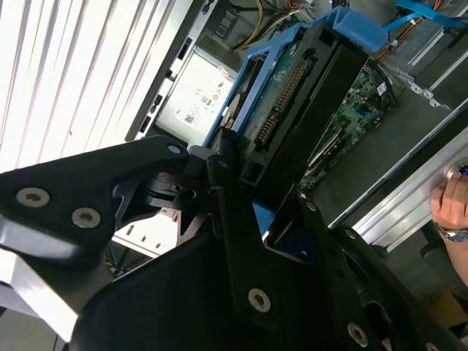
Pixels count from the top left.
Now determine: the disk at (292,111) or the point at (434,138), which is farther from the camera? the point at (434,138)
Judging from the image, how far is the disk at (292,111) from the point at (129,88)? approx. 48.9cm
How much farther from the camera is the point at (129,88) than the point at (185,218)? approx. 42.5cm
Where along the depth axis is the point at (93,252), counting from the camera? approx. 6.5cm
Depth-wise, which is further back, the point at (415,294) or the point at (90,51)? the point at (415,294)
